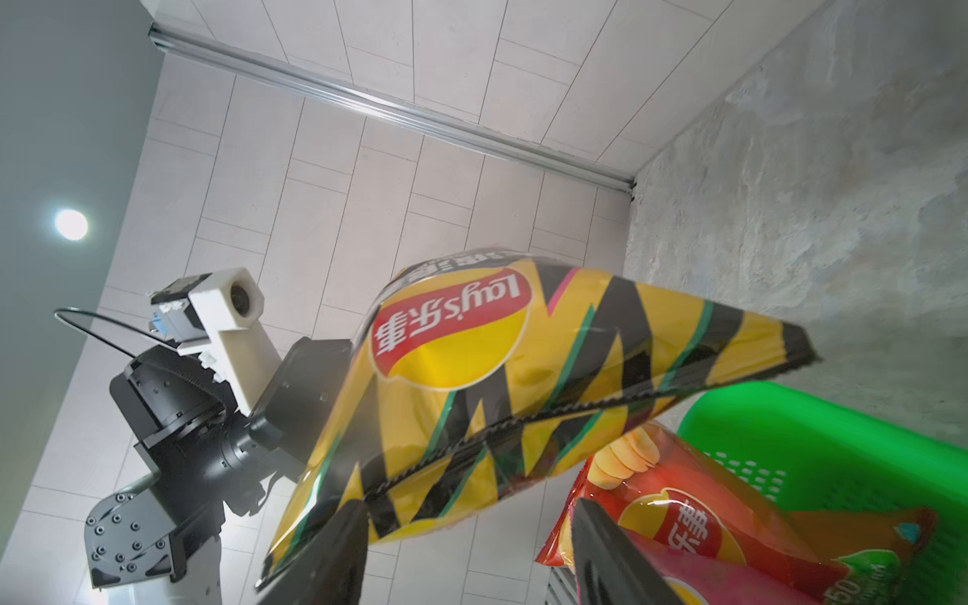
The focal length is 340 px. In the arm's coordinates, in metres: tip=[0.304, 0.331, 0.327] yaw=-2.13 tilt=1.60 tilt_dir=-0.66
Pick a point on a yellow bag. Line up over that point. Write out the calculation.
Yellow bag: at (519, 356)
Spot straight below the gripper: (471, 514)
Error right in the picture ≈ 0.040 m
Error up in the picture ≈ 0.017 m
Picture right, in the arm's axes = (cos(yaw), sin(yaw)) = (cos(-2.13), sin(-2.13)) = (-0.531, -0.848)
Picture up, in the arm's axes = (-sin(yaw), cos(yaw)) = (0.848, -0.531)
Move = error right × picture right + error up × picture up = 0.040 × (-0.531, -0.848) + 0.017 × (0.848, -0.531) = (-0.007, -0.043) m
Goal = tip + move = (0.304, 0.331) + (-0.007, -0.043) = (0.297, 0.288) m
Distance to move = √((-0.007)² + (-0.043)²) = 0.044 m
Already lined up (within 0.02 m)? 0.044 ≥ 0.02, so no
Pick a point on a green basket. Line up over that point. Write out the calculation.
Green basket: at (818, 457)
Spot straight below the gripper: (471, 514)
Error right in the picture ≈ -0.020 m (measured parallel to the ground, though from here the point appears right of the landing spot)
Error up in the picture ≈ 0.138 m
Picture right, in the arm's axes = (cos(yaw), sin(yaw)) = (cos(-2.13), sin(-2.13)) = (-0.531, -0.848)
Picture up, in the arm's axes = (-sin(yaw), cos(yaw)) = (0.848, -0.531)
Move = error right × picture right + error up × picture up = -0.020 × (-0.531, -0.848) + 0.138 × (0.848, -0.531) = (0.128, -0.056) m
Goal = tip + move = (0.304, 0.331) + (0.128, -0.056) = (0.432, 0.275) m
Distance to move = √(0.128² + (-0.056)²) = 0.140 m
Already lined up (within 0.02 m)? 0.140 ≥ 0.02, so no
